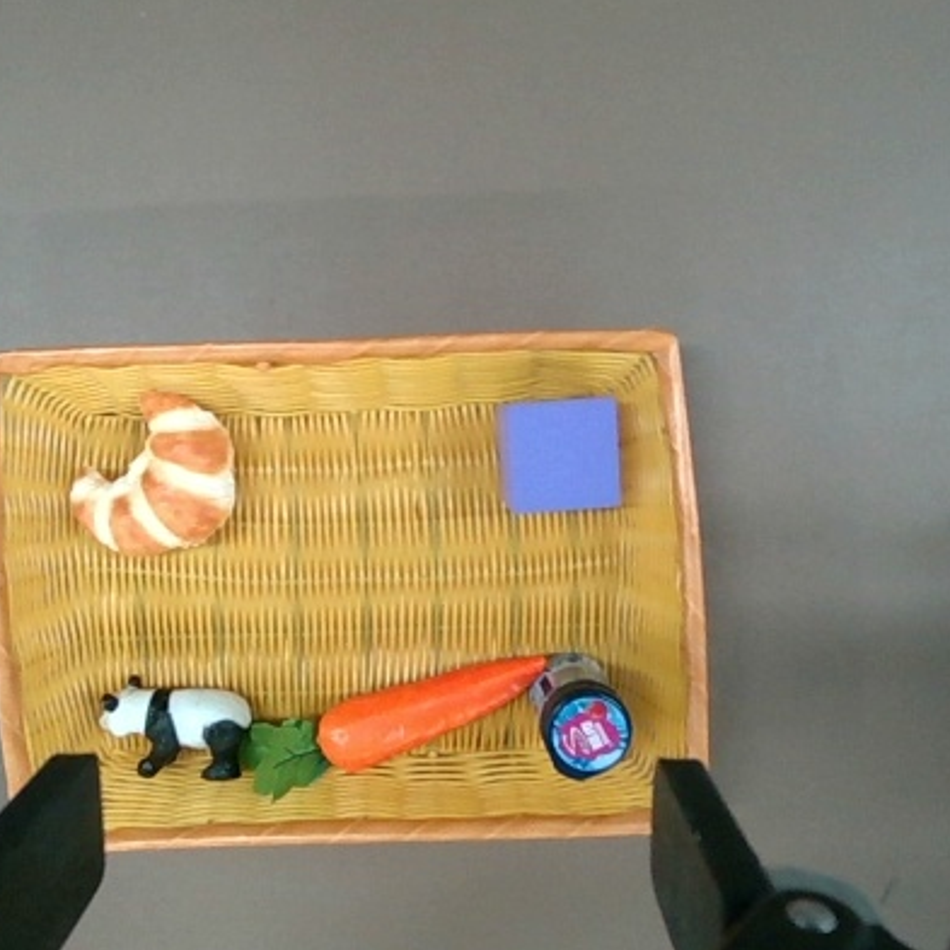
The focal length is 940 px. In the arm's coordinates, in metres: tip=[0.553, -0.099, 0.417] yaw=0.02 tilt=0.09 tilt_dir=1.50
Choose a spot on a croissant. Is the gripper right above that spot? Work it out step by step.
Croissant: at (172, 499)
Where the gripper would land: (415, 565)
Gap right in the picture ≈ -0.134 m
Gap up in the picture ≈ 0.045 m
Picture right, in the arm's axes = (cos(yaw), sin(yaw)) = (cos(0.02), sin(0.02)) = (1.000, 0.020)
Picture up, in the arm's axes = (-sin(yaw), cos(yaw)) = (-0.020, 1.000)
Move = gap right × picture right + gap up × picture up = -0.134 × (1.000, 0.020) + 0.045 × (-0.020, 1.000) = (-0.135, 0.042) m
New position = tip + move = (0.553, -0.099) + (-0.135, 0.042) = (0.418, -0.057) m
Distance to move = √((-0.135)² + 0.042²) = 0.141 m
Lined up (within 0.02 m)? 0.141 ≥ 0.02, so no
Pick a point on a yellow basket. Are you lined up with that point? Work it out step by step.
Yellow basket: at (371, 564)
Where the gripper would land: (415, 565)
Gap right in the picture ≈ -0.027 m
Gap up in the picture ≈ 0.002 m
Picture right, in the arm's axes = (cos(yaw), sin(yaw)) = (cos(0.02), sin(0.02)) = (1.000, 0.020)
Picture up, in the arm's axes = (-sin(yaw), cos(yaw)) = (-0.020, 1.000)
Move = gap right × picture right + gap up × picture up = -0.027 × (1.000, 0.020) + 0.002 × (-0.020, 1.000) = (-0.027, 0.001) m
New position = tip + move = (0.553, -0.099) + (-0.027, 0.001) = (0.526, -0.098) m
Distance to move = √((-0.027)² + 0.001²) = 0.027 m
Lined up (within 0.02 m)? 0.027 ≥ 0.02, so no
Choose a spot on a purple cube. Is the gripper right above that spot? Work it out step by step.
Purple cube: at (559, 448)
Where the gripper would land: (415, 565)
Gap right in the picture ≈ 0.081 m
Gap up in the picture ≈ 0.069 m
Picture right, in the arm's axes = (cos(yaw), sin(yaw)) = (cos(0.02), sin(0.02)) = (1.000, 0.020)
Picture up, in the arm's axes = (-sin(yaw), cos(yaw)) = (-0.020, 1.000)
Move = gap right × picture right + gap up × picture up = 0.081 × (1.000, 0.020) + 0.069 × (-0.020, 1.000) = (0.080, 0.071) m
New position = tip + move = (0.553, -0.099) + (0.080, 0.071) = (0.633, -0.028) m
Distance to move = √(0.080² + 0.071²) = 0.107 m
Lined up (within 0.02 m)? 0.107 ≥ 0.02, so no
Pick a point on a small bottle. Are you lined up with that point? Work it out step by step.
Small bottle: at (586, 726)
Where the gripper would land: (415, 565)
Gap right in the picture ≈ 0.090 m
Gap up in the picture ≈ -0.078 m
Picture right, in the arm's axes = (cos(yaw), sin(yaw)) = (cos(0.02), sin(0.02)) = (1.000, 0.020)
Picture up, in the arm's axes = (-sin(yaw), cos(yaw)) = (-0.020, 1.000)
Move = gap right × picture right + gap up × picture up = 0.090 × (1.000, 0.020) + (-0.078) × (-0.020, 1.000) = (0.092, -0.076) m
New position = tip + move = (0.553, -0.099) + (0.092, -0.076) = (0.645, -0.175) m
Distance to move = √(0.092² + (-0.076)²) = 0.119 m
Lined up (within 0.02 m)? 0.119 ≥ 0.02, so no
